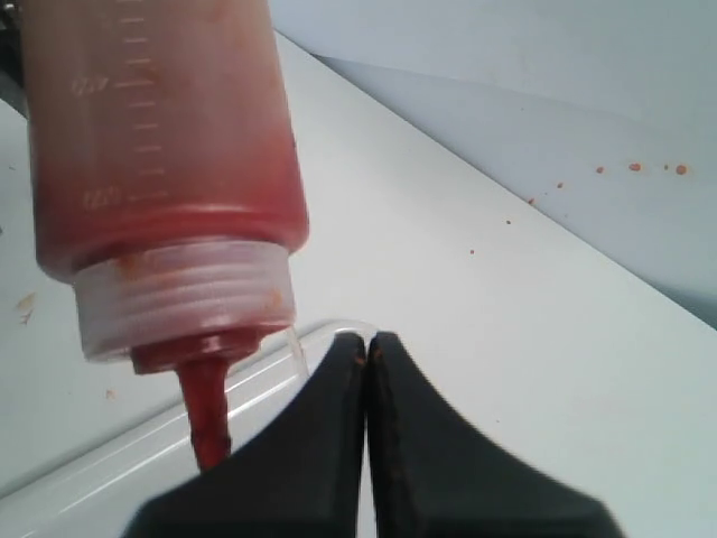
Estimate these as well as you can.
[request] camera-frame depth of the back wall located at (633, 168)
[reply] The camera is 0.401 meters from the back wall located at (633, 168).
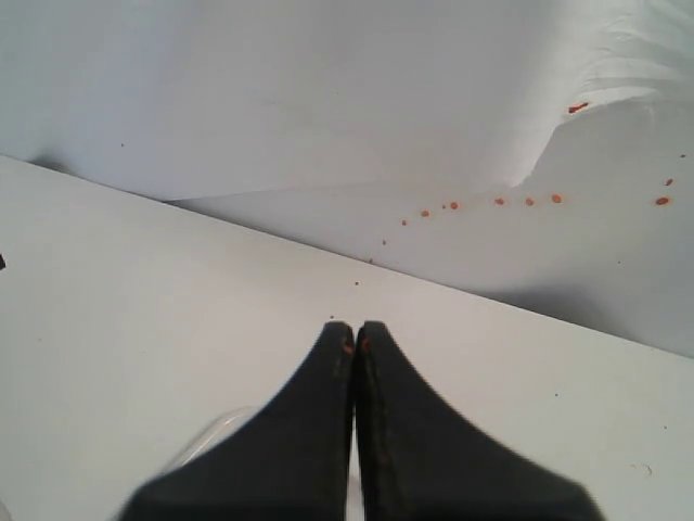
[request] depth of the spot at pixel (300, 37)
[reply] The camera is 0.432 meters from the spot at pixel (300, 37).
